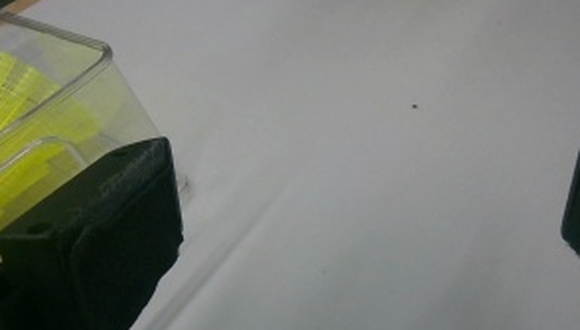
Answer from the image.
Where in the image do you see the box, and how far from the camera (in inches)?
[105, 87], 6.5 inches

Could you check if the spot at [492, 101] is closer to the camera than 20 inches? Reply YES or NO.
YES

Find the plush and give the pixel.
I can't tell, because I don't see any plush.

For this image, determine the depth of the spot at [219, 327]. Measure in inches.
6.5 inches

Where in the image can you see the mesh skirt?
The camera can't see the mesh skirt from here.

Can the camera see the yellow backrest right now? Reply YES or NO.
NO

